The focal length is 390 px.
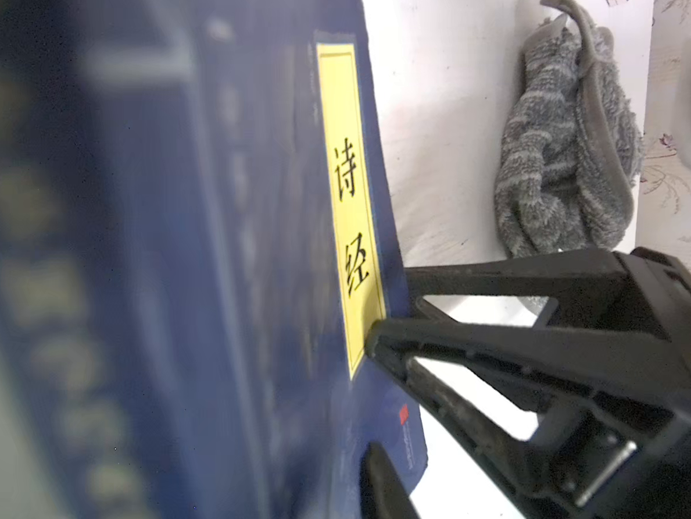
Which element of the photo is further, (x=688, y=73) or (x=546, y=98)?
(x=546, y=98)

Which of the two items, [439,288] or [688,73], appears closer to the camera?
[688,73]

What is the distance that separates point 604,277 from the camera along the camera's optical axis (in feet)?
0.472

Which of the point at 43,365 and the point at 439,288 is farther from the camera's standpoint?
the point at 439,288

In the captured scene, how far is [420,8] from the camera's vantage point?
0.151 m

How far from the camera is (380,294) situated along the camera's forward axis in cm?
14.9

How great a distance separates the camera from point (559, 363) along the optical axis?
109mm

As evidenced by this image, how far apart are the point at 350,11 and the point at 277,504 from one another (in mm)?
146

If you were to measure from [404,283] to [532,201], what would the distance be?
0.091 meters

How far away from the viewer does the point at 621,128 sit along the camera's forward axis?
211 mm

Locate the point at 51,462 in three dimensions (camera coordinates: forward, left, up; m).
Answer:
(0.087, 0.067, -0.043)

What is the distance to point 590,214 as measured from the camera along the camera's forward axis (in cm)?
21.6

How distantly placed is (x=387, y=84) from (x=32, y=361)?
131mm

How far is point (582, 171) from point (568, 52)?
0.189 ft

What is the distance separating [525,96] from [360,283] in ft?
0.477

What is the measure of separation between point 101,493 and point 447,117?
17.5cm

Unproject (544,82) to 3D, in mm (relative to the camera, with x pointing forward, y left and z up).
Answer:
(204, -101, 85)

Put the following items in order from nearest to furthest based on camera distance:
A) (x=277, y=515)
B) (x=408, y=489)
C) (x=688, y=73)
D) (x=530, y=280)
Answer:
1. (x=688, y=73)
2. (x=277, y=515)
3. (x=530, y=280)
4. (x=408, y=489)

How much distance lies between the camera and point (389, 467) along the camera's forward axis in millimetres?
86

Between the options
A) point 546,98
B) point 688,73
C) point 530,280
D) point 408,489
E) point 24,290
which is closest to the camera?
point 24,290

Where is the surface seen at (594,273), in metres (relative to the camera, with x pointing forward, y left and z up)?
(0.144, -0.087, -0.004)

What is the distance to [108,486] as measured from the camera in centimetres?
9.6

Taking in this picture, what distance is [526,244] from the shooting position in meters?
0.223
